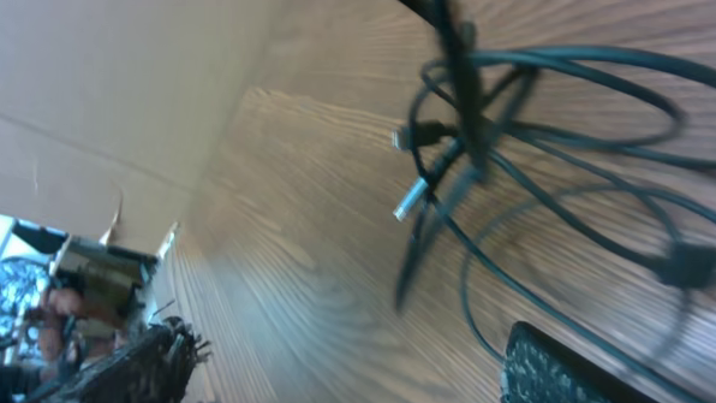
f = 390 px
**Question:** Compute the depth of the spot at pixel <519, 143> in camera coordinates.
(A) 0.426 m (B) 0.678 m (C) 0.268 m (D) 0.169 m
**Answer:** C

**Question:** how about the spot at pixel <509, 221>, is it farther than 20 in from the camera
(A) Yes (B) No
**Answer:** B

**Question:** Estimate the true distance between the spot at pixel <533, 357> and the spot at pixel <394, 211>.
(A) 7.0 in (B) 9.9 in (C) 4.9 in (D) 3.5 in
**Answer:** B

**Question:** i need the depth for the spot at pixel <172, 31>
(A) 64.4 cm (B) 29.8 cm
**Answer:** A

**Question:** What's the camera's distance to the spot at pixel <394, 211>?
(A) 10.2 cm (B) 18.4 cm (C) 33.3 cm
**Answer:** C

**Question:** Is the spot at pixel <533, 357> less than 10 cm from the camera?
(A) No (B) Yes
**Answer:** B

